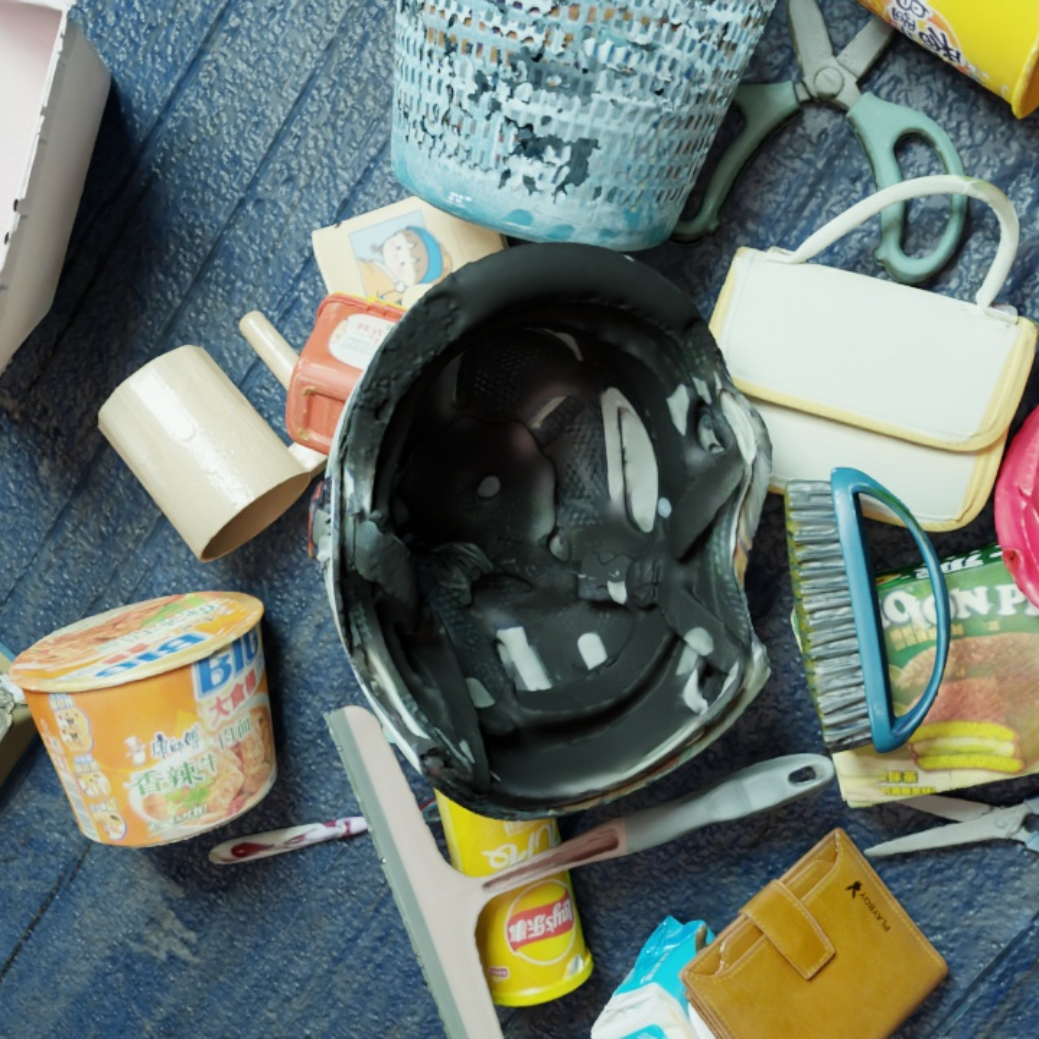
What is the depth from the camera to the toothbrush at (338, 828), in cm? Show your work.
Opposite edges: (208, 856), (436, 809)
True size across the line of sight ≈ 14.9 cm
Size in the image = √((436 - 208)² + (856 - 809)²) = 233 px
Focal length ≈ 1320 px
Distance from the camera = focal length × true size / size in the image = 1320 × 14.9 / 233 = 84.4 cm
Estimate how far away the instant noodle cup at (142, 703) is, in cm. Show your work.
Opposite edges: (8, 675), (266, 675)
True size across the line of sight ≈ 15.6 cm
Size in the image = 266 - 8 = 258 px
Distance from the camera = focal length × true size / size in the image = 1320 × 15.6 / 258 = 79.8 cm
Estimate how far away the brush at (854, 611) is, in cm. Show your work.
Opposite edges: (855, 469), (886, 752)
True size across the line of sight ≈ 14.1 cm
Size in the image = √((886 - 855)² + (752 - 469)²) = 285 px
Distance from the camera = focal length × true size / size in the image = 1320 × 14.1 / 285 = 65.3 cm
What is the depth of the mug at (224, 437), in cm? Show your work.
Opposite edges: (157, 357), (279, 518)
True size across the line of sight ≈ 12.2 cm
Size in the image = √((279 - 157)² + (518 - 357)²) = 202 px
Distance from the camera = focal length × true size / size in the image = 1320 × 12.2 / 202 = 79.7 cm
